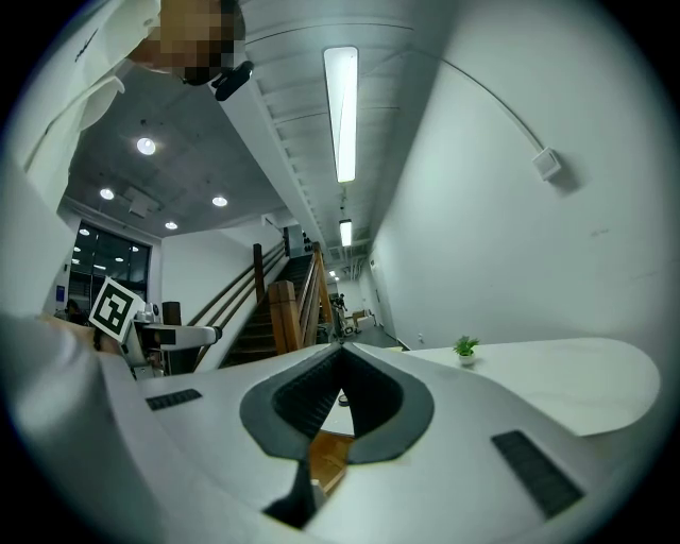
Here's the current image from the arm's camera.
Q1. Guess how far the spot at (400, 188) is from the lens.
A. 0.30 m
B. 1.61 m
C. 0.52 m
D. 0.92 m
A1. B.

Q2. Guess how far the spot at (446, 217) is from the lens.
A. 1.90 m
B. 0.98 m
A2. B.

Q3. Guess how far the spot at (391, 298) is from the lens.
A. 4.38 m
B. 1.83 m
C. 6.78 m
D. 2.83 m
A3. D.

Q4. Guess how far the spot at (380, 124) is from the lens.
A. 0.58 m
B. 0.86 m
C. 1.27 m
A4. C.

